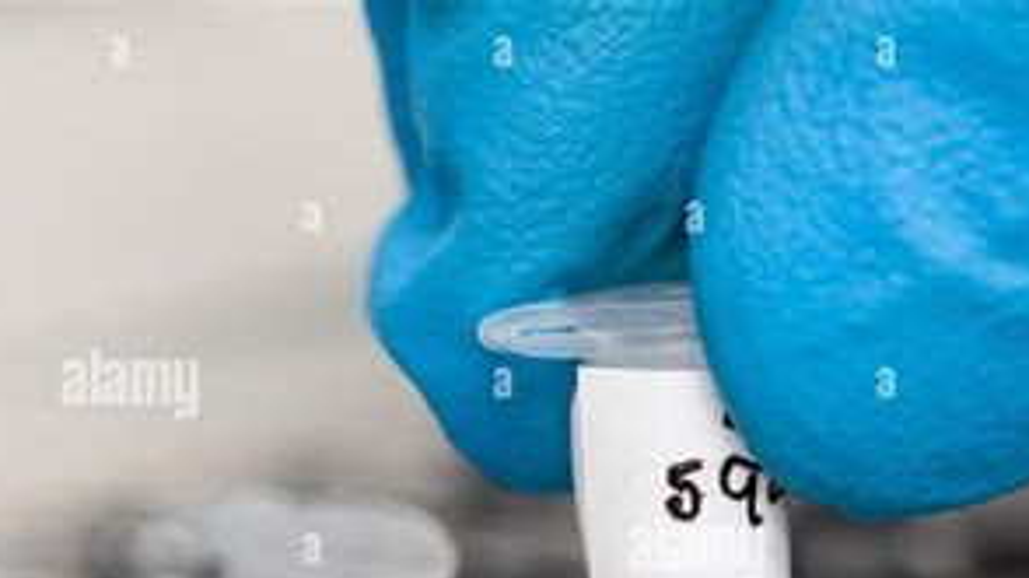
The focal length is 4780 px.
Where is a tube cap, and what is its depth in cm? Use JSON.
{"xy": [603, 327], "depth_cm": 24.5}
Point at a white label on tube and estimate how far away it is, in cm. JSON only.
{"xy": [673, 499], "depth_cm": 24.4}
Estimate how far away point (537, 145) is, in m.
0.248
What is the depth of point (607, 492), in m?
0.244
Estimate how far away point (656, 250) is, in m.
0.256
